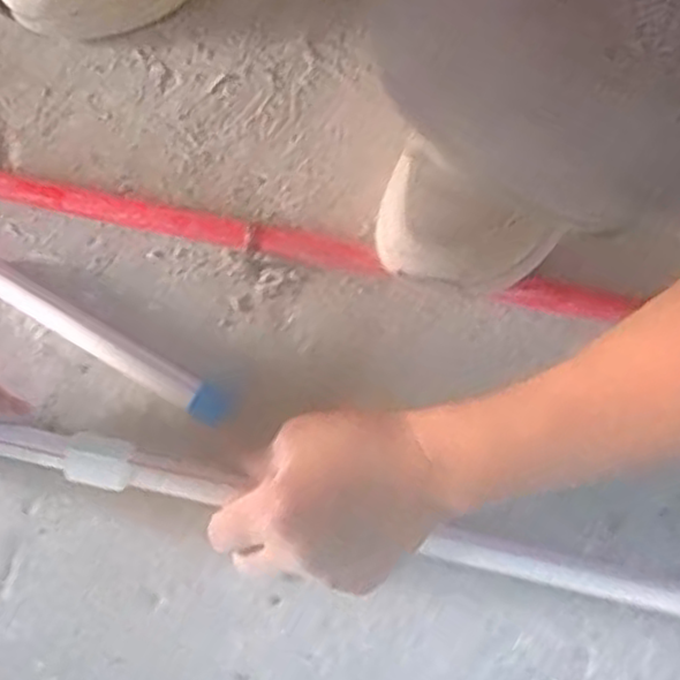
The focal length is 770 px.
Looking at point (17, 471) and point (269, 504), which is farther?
point (17, 471)

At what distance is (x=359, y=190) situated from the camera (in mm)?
543

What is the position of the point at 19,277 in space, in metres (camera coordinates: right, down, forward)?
(-0.213, -0.042, 0.487)

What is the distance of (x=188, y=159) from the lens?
1.757 feet

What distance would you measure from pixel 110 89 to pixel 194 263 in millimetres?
149

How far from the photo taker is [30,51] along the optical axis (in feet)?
1.781

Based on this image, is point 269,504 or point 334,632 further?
point 334,632

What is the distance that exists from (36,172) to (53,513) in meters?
0.234

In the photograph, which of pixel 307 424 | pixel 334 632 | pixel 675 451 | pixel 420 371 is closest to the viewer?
pixel 675 451

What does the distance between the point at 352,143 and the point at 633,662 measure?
1.220 ft

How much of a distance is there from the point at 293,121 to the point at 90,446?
0.271 metres

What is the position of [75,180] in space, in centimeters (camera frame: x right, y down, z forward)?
(-18.4, -11.1, 51.5)

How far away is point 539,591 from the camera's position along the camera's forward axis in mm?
489

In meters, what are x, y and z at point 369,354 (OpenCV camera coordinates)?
(0.017, 0.009, 0.517)

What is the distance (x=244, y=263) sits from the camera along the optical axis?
20.37 inches

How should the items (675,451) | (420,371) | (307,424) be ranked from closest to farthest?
(675,451), (307,424), (420,371)

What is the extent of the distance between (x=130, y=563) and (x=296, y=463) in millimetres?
138

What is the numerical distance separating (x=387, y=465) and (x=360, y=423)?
27mm

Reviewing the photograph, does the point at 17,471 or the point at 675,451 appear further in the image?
the point at 17,471

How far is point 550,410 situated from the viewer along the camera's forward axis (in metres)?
0.389

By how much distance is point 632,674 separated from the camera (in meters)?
0.485

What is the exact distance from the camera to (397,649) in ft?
1.541

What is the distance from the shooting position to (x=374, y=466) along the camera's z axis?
0.401m
